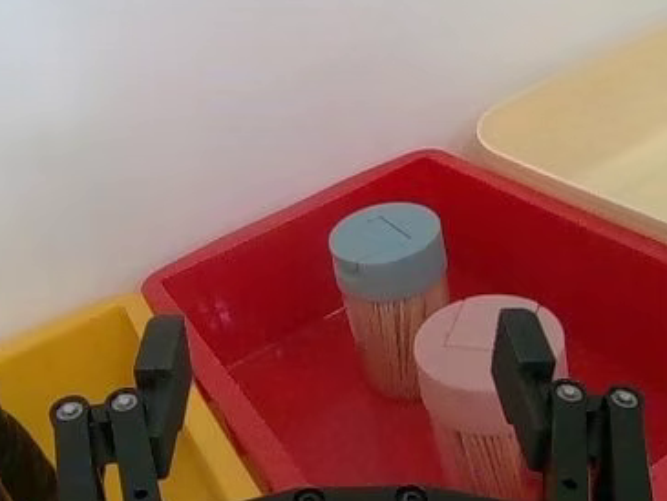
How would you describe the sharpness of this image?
Slightly soft and grainy
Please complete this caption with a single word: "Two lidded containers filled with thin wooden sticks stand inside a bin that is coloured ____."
Red
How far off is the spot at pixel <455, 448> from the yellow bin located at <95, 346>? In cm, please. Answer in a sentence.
As the crow flies, the yellow bin located at <95, 346> to the spot at pixel <455, 448> is 19.1 centimeters.
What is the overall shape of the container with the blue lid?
An upright cylinder
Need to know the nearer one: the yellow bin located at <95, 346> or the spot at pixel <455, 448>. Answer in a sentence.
Measured from the camera, the closer of the yellow bin located at <95, 346> and the spot at pixel <455, 448> is the spot at pixel <455, 448>.
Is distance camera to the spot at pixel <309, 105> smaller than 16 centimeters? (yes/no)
no
